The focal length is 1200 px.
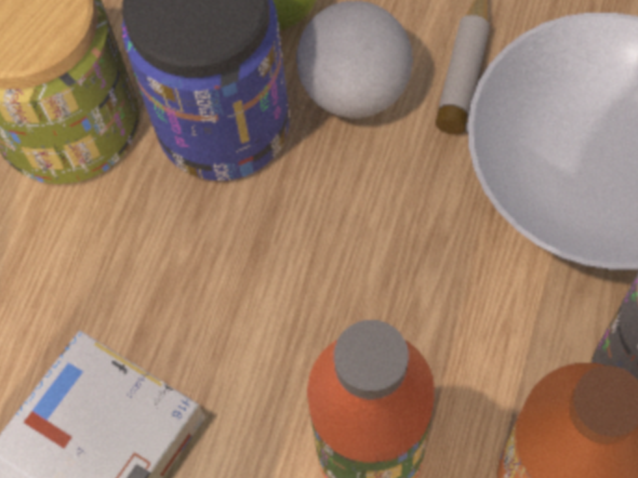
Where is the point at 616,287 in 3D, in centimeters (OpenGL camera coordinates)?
(16.8, -2.7, -66.6)

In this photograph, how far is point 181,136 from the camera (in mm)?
654

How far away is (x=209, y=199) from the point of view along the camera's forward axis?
2.289 ft

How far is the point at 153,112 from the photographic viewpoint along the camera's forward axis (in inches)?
25.61

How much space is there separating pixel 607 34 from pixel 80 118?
306 mm

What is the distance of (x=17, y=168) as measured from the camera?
69.6 centimetres

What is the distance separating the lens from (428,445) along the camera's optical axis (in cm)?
63.5

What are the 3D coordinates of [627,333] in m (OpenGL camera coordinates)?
(0.145, -0.045, -0.554)

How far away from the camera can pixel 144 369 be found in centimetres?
65.9

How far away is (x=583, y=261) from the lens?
63.1 cm

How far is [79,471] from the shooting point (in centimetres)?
61.0

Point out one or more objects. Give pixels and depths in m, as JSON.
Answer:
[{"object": "bowl", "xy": [611, 138], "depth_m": 0.699}, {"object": "box", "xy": [90, 436], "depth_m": 0.617}]
